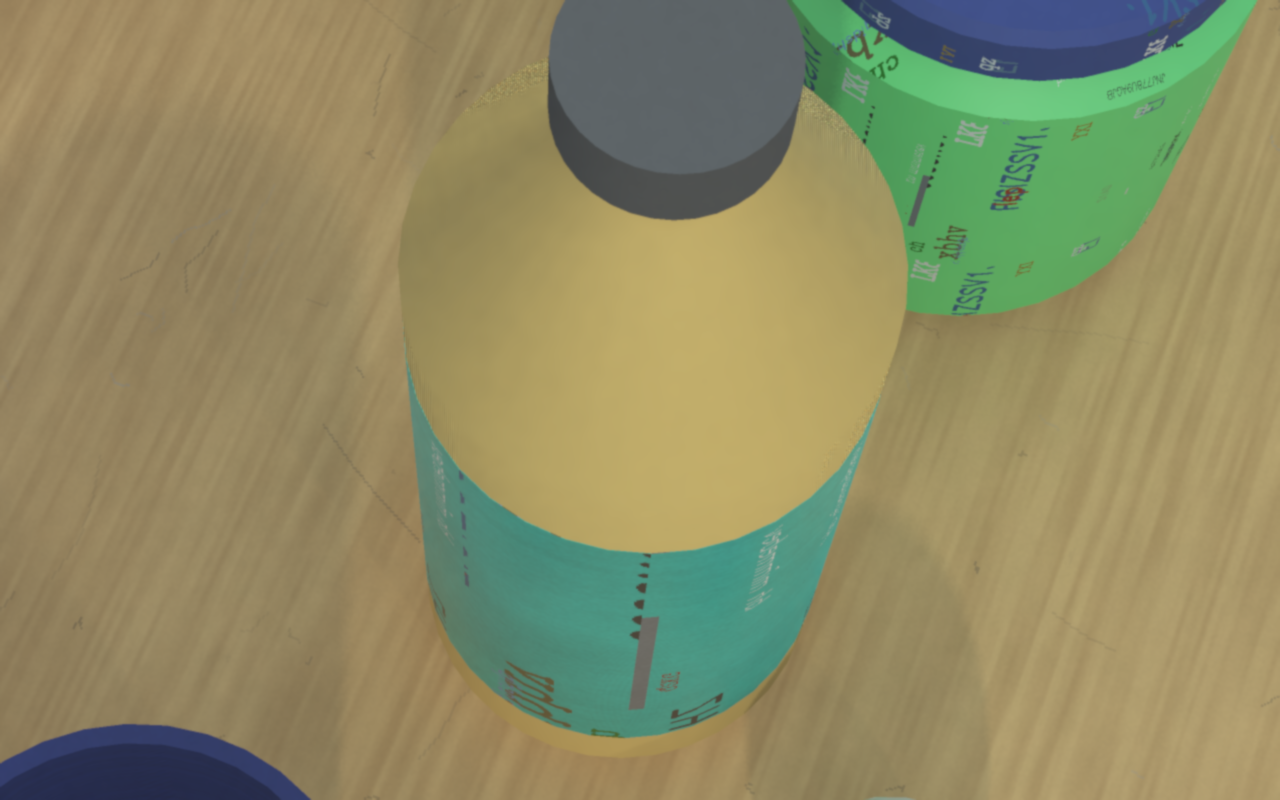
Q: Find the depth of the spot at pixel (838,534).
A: The image puts the spot at pixel (838,534) at a depth of 21.0 in.
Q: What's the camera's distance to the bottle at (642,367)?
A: The image puts the bottle at (642,367) at a depth of 14.5 in.
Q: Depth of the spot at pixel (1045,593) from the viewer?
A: The distance from the camera to the spot at pixel (1045,593) is 20.9 in.
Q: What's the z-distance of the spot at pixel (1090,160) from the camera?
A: The camera's distance to the spot at pixel (1090,160) comes out to 19.1 in.
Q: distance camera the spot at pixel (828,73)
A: The depth of the spot at pixel (828,73) is 18.8 in.
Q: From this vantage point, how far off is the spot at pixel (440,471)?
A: The estimated depth of the spot at pixel (440,471) from the camera is 16.5 in.
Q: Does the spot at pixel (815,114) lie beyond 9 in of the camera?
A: yes
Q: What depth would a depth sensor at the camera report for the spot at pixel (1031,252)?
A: The camera is separated from the spot at pixel (1031,252) by 20.4 in.
